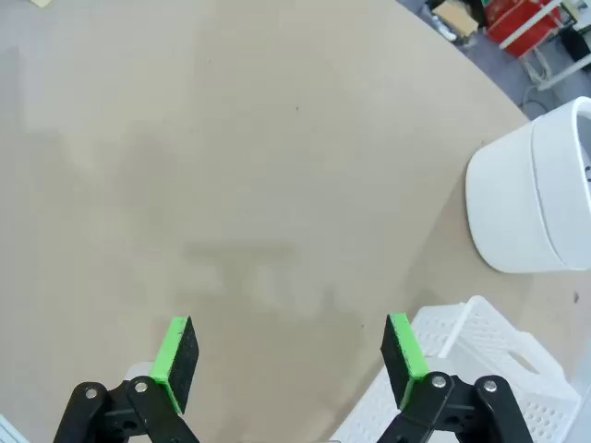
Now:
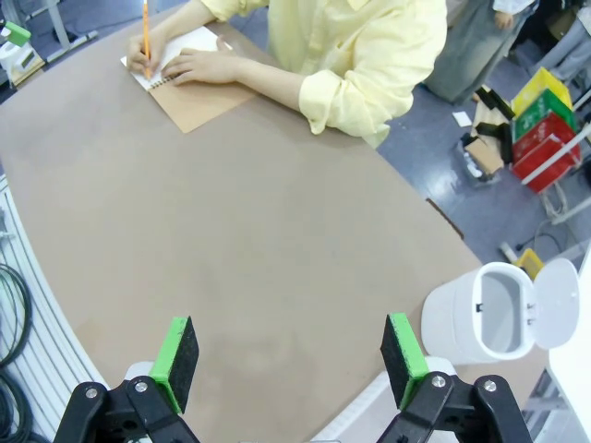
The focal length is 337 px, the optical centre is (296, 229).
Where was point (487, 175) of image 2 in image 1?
[462, 38]
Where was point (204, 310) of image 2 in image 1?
[86, 267]
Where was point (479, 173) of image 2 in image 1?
[453, 36]
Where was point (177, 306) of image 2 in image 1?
[46, 271]
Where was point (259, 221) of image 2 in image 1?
[156, 84]
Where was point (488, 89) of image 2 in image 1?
out of view
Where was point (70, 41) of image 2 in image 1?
out of view
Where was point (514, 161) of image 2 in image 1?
[488, 25]
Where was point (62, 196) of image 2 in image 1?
out of view
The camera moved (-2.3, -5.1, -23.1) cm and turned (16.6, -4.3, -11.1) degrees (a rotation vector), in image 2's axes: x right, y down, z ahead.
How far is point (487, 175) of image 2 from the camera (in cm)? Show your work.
Same point in image 1: (462, 38)
Lens distortion: too large to triangulate
Depth ≈ 172.7 cm
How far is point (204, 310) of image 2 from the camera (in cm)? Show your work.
Same point in image 1: (86, 267)
Lens distortion: too large to triangulate
Depth ≈ 45.0 cm
